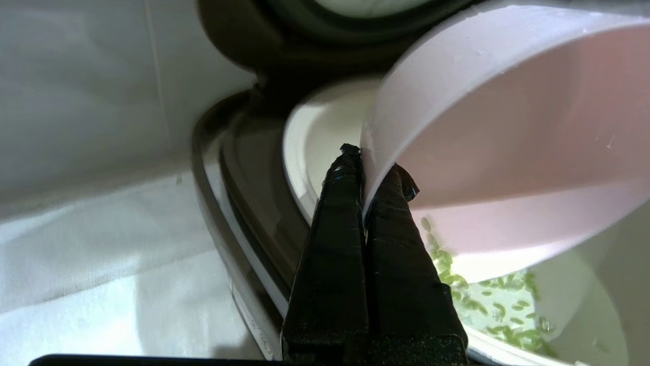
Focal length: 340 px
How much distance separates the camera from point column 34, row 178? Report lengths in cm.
29.2 centimeters

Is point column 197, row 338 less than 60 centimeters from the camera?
yes

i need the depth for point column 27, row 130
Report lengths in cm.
27.0 centimeters

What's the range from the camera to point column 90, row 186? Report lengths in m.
0.323 meters

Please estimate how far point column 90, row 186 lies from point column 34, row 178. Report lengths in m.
0.042 meters

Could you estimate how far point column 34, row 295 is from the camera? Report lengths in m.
0.260 meters

